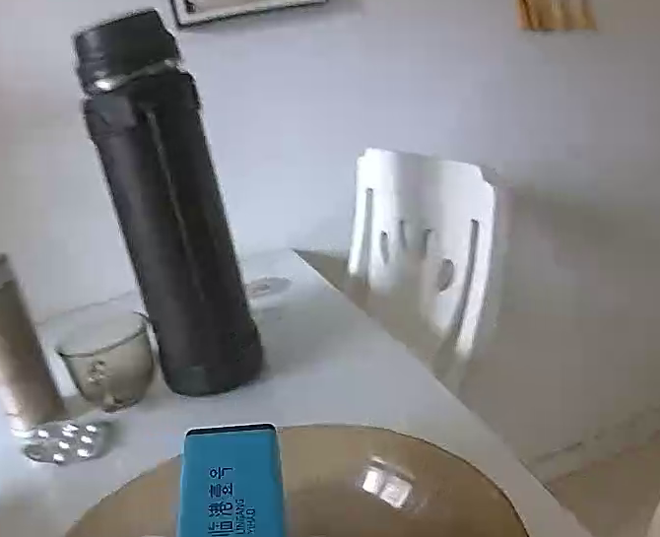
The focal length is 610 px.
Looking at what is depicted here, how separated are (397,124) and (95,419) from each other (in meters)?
0.741

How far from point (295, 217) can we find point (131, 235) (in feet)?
1.722

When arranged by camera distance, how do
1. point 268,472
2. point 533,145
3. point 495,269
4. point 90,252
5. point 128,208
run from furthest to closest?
point 533,145, point 90,252, point 495,269, point 128,208, point 268,472

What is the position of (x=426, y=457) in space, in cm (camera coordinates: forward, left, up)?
(33.6, -5.7, -10.6)

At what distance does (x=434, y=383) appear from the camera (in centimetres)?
56.0

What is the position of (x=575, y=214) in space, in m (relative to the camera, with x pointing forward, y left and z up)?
(1.246, -0.533, 0.137)

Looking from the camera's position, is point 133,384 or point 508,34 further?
point 508,34

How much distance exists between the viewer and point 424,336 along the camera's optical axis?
0.768 m

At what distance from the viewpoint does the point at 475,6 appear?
106.7 cm

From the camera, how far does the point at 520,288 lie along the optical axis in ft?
4.095

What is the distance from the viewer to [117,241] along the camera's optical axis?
0.950m

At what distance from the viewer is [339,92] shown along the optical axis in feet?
3.368

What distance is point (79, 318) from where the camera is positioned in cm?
91.2

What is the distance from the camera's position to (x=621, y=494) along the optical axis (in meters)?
1.367

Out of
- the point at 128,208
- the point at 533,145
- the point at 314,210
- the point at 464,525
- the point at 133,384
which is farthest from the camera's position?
the point at 533,145

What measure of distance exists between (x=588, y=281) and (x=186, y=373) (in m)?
1.032

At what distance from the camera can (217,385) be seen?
1.937 feet

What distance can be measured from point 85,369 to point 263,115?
576 mm

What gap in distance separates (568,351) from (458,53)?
2.318ft

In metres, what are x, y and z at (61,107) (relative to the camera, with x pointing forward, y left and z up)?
(0.873, 0.406, 0.271)

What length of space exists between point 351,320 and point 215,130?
1.433ft

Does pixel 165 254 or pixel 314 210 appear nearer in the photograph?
pixel 165 254
